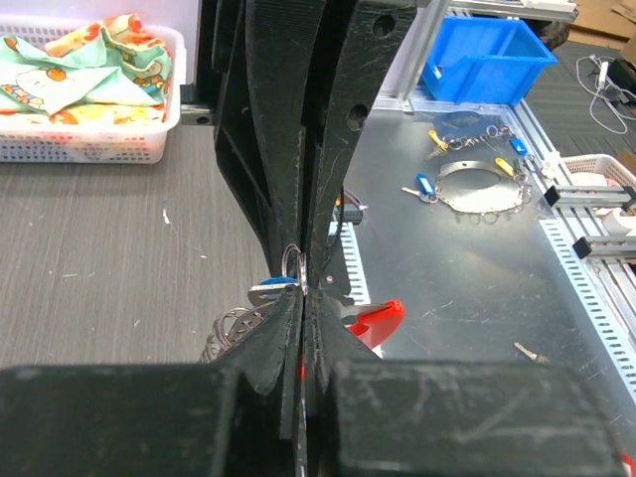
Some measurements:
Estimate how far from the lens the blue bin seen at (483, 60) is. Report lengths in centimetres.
83cm
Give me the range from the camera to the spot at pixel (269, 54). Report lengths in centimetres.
13cm
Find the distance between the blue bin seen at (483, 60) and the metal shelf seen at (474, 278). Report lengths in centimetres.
45cm
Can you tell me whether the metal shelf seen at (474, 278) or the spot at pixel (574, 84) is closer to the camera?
the metal shelf seen at (474, 278)
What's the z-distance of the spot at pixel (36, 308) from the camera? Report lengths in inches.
20in
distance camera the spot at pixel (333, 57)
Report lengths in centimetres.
14cm
